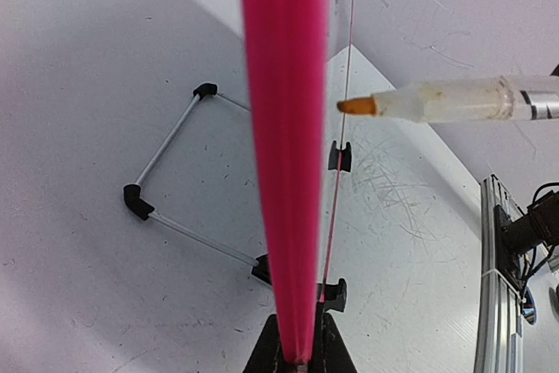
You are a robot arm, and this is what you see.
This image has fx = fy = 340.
Input: Should the end effector go left or right so it's aligned with the marker at (538, 97)?
Output: Right
Input: Tell me the up/down offset of the marker at (538, 97) relative to the end effector's line of sight in the wrist image. Give it in inches.
Output: Up: 3 in
